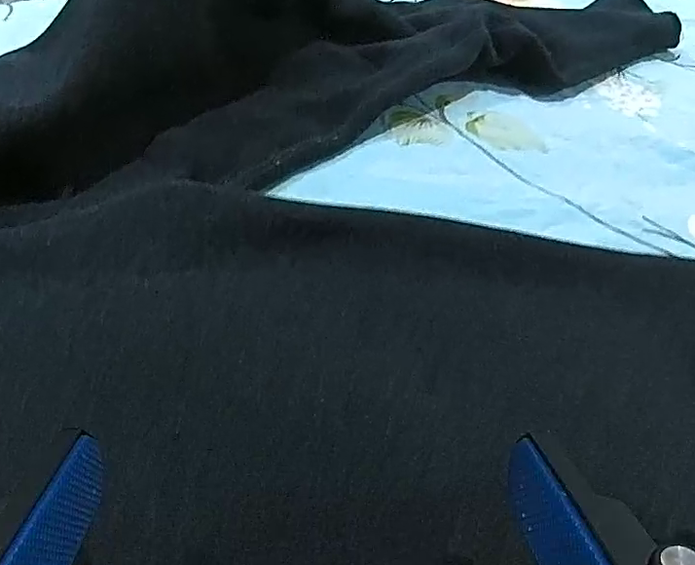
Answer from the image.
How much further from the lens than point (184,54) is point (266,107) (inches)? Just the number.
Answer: 1.7
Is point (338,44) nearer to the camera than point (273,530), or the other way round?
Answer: point (273,530)
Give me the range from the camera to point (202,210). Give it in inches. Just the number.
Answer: 8.1
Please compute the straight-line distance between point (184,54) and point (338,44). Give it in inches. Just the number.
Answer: 4.1
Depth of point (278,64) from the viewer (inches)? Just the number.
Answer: 11.3
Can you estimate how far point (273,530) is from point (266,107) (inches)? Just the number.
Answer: 7.7
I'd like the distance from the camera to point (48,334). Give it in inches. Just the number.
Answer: 6.6
